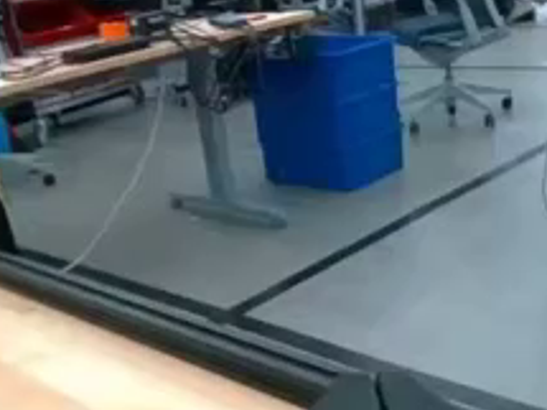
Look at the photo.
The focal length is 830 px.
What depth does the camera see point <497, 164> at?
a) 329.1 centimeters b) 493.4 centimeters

a

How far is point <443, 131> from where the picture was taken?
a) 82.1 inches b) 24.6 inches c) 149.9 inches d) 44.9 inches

c

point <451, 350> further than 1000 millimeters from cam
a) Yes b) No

a

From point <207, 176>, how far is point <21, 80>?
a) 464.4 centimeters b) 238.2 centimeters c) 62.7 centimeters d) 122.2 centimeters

d

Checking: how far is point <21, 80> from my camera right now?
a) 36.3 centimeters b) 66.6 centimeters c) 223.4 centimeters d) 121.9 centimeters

c

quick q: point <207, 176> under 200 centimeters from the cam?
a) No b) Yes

a

